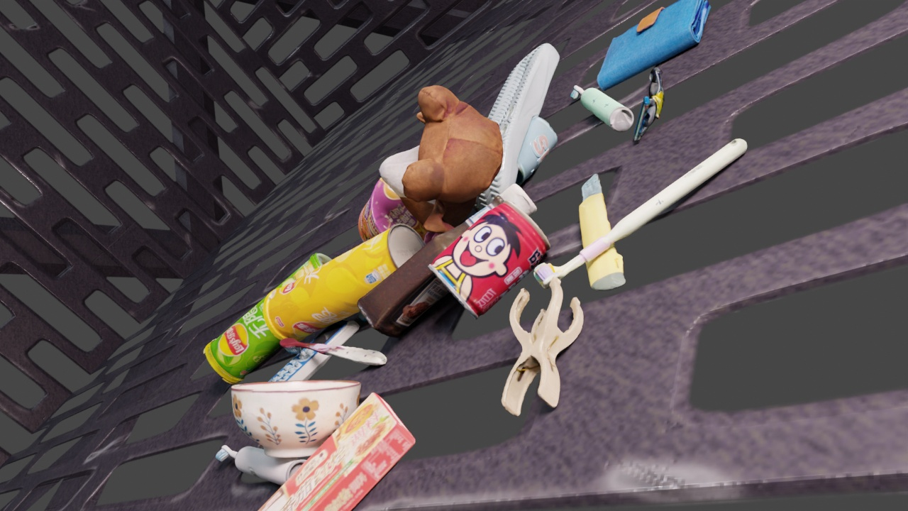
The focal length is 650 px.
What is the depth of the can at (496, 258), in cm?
58.1
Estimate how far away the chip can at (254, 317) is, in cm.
92.7
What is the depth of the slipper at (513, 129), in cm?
80.0
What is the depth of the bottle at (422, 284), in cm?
64.4
